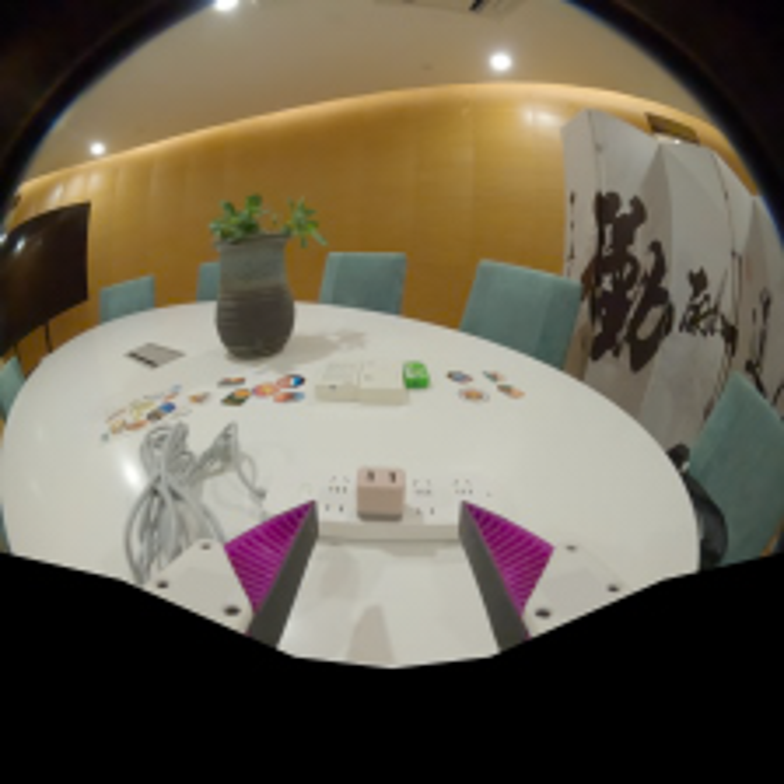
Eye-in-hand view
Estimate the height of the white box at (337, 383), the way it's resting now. 27 mm.
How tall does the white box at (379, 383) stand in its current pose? 27 mm.
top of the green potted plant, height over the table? 341 mm.
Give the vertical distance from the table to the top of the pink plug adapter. 74 mm.
